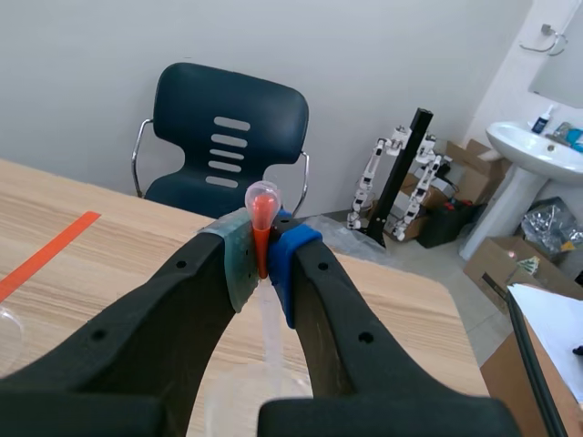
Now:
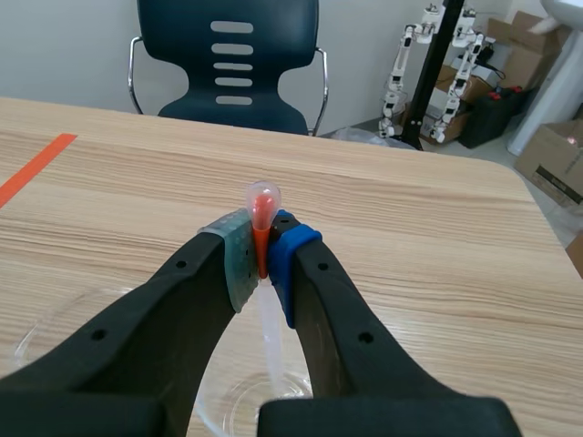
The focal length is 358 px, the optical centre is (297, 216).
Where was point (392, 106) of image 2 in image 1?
[361, 202]
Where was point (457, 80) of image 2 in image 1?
[418, 189]
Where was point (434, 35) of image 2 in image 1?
[401, 150]
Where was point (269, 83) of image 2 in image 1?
[255, 172]
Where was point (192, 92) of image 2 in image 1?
[186, 169]
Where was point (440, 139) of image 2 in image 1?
[400, 238]
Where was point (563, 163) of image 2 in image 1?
[504, 273]
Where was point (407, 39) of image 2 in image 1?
[378, 149]
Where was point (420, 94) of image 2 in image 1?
[386, 195]
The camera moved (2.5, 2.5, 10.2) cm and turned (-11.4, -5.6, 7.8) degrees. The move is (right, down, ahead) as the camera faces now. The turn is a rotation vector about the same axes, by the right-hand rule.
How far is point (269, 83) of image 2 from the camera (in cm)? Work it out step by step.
Same point in image 1: (255, 172)
Lens distortion: small
Without the rotation = (255, 172) rotated by (11.4, 5.6, -7.8) degrees = (278, 102)
Shift in y = 102 - 83 = 19 px
Pixels from centre = 102 - 216 = -114 px
Depth = (focal length * move down - pixels from centre * move ahead) / shift = (358 * 2.5 - (-114) * 10.2) / 19 = (895 - (-1162.8)) / 19 = 2057.8 / 19 = 108.3 cm
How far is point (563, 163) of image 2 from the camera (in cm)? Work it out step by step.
Same point in image 1: (504, 273)
Lens distortion: small
Without the rotation = (504, 273) rotated by (11.4, 5.6, -7.8) degrees = (554, 170)
Shift in x = 554 - 563 = -9 px, too small to triangulate
Estimated depth ~ 157.0 cm
